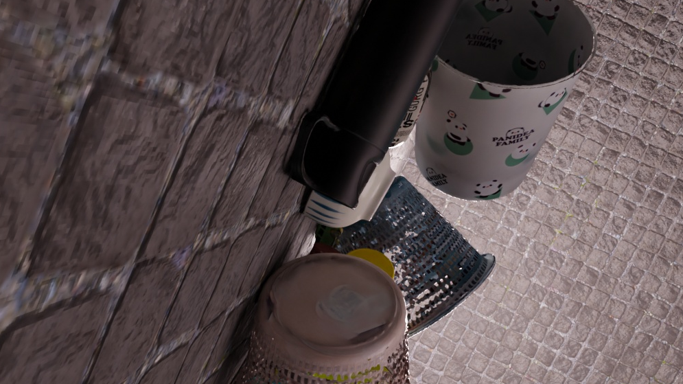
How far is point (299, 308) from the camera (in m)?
0.819
